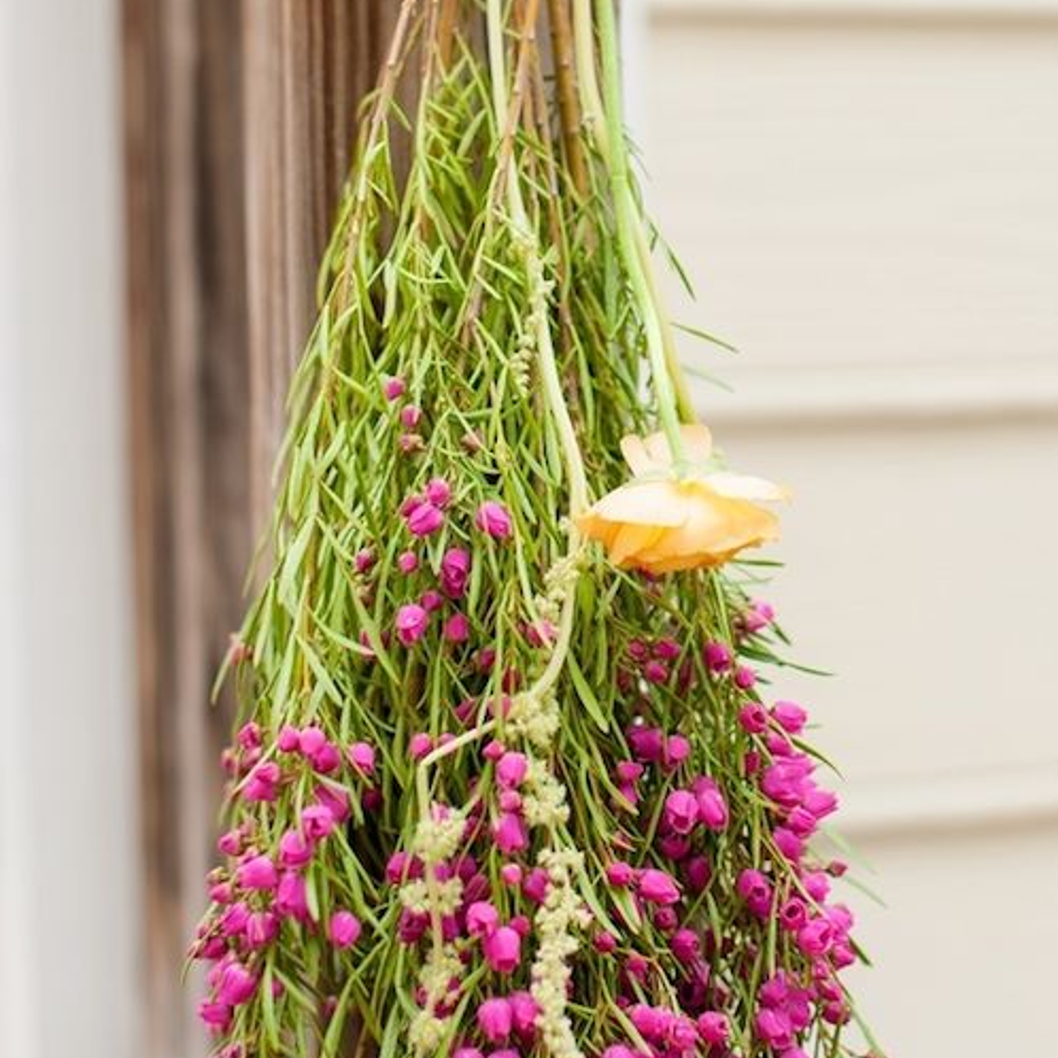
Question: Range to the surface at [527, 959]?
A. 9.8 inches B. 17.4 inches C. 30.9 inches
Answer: C

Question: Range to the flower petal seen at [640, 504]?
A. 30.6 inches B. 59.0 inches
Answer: A

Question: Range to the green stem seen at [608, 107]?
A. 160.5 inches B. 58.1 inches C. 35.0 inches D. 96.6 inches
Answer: C

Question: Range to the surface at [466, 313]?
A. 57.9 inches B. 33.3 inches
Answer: B

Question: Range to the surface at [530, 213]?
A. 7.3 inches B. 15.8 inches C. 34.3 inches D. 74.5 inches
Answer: C

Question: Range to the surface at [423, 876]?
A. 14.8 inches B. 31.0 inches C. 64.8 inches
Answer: B

